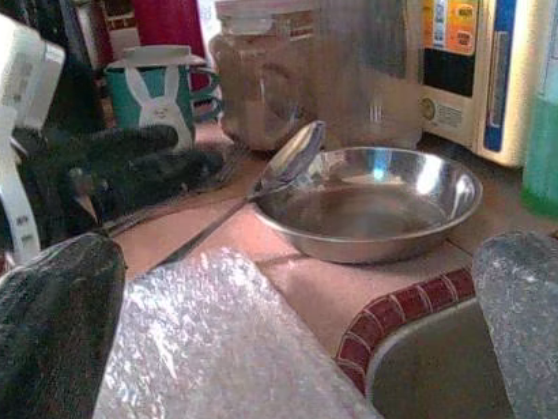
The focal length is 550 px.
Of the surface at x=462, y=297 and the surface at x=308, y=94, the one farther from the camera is the surface at x=308, y=94.
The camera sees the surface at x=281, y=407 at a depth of 230 mm.
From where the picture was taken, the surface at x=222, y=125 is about 571 mm away.
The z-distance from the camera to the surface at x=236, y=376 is 250 mm.
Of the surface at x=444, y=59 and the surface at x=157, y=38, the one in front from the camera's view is the surface at x=444, y=59.
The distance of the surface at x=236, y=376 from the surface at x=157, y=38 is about 605 mm.
